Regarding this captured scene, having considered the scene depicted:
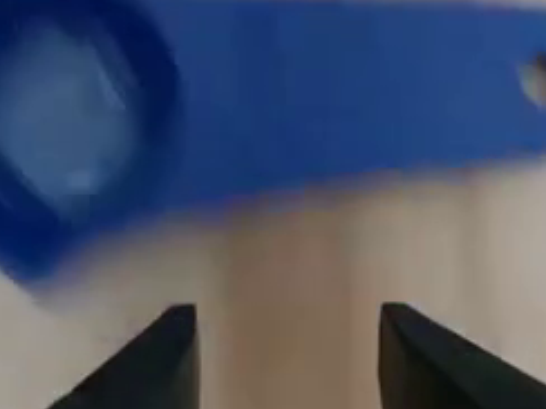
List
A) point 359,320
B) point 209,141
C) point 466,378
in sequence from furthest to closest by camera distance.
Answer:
point 359,320
point 209,141
point 466,378

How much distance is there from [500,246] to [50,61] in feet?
0.298

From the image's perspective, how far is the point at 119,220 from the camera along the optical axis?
11.5 cm

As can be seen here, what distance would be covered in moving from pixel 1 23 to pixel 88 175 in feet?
0.100

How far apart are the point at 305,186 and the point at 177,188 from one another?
0.068ft

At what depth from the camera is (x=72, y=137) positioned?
0.128 meters

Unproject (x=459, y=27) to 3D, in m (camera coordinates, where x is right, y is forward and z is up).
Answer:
(0.033, 0.132, 0.032)

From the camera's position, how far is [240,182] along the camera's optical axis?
117mm

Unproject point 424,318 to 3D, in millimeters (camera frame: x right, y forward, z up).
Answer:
(21, 101, -16)

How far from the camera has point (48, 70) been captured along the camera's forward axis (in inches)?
5.04

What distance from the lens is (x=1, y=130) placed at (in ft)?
0.412

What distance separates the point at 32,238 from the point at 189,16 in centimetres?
4.4

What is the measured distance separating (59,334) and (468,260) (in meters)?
0.079

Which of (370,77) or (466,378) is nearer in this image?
(466,378)

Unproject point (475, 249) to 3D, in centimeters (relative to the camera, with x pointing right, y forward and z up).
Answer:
(3.8, 14.1, -0.9)

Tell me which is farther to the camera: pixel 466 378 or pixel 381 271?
pixel 381 271

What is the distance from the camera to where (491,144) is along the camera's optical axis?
0.132 metres

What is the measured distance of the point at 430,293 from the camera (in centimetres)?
14.0

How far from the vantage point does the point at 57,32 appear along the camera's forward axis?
12.7 cm

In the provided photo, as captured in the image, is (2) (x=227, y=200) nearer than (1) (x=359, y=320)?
Yes

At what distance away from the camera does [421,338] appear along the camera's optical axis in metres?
0.092

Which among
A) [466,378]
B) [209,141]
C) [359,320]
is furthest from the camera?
[359,320]
